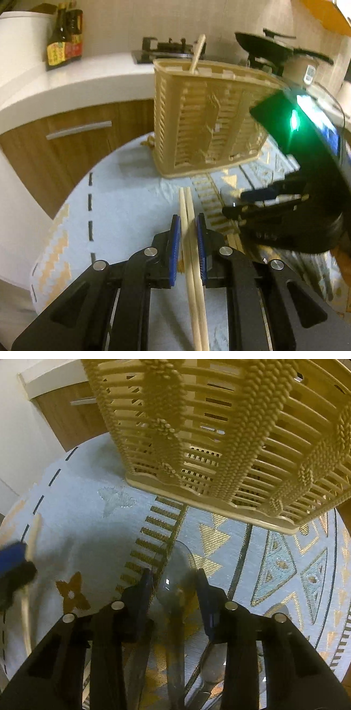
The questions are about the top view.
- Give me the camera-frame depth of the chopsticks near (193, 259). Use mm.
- about 112 millimeters
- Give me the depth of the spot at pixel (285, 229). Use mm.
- about 89 millimeters
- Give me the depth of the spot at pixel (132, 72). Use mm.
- about 226 millimeters
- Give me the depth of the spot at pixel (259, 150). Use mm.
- about 259 millimeters
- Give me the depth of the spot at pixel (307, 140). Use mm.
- about 66 millimeters
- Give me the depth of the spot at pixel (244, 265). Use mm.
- about 62 millimeters
